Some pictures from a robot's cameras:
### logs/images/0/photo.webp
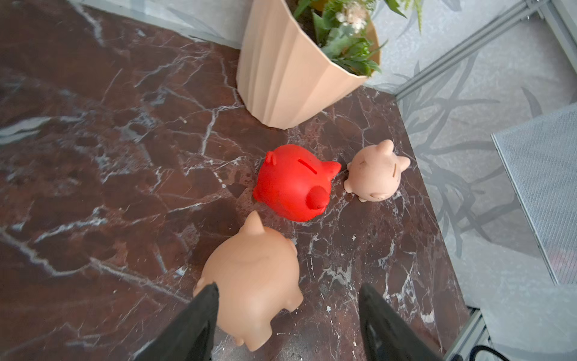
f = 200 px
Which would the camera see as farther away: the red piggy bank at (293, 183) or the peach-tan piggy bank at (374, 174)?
That would be the peach-tan piggy bank.
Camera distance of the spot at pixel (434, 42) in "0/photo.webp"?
58.8 cm, roughly.
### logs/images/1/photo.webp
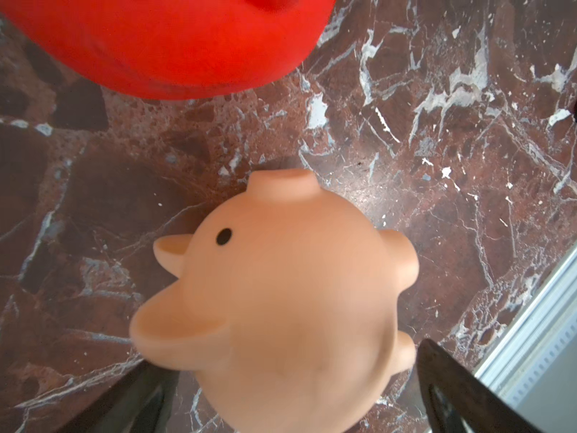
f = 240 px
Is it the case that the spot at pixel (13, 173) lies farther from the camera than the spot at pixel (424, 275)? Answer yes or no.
no
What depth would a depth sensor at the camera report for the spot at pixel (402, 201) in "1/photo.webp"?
Roughly 19.7 cm from the viewpoint.
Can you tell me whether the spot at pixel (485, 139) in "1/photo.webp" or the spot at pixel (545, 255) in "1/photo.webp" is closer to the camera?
The spot at pixel (485, 139) in "1/photo.webp" is closest.
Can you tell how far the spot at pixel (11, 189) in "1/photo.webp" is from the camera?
Somewhere near 13.1 cm.
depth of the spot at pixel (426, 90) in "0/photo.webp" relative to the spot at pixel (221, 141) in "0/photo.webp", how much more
Something like 39.0 cm.
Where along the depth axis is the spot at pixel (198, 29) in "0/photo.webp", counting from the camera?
I'd say 37.6 cm.
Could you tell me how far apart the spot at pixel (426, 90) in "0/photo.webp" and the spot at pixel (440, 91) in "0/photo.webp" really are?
4.5 cm
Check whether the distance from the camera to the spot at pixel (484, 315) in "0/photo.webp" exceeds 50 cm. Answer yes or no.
yes
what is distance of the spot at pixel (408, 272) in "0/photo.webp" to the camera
50.4 cm or so.
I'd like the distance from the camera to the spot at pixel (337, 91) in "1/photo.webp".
I'd say 16.0 cm.
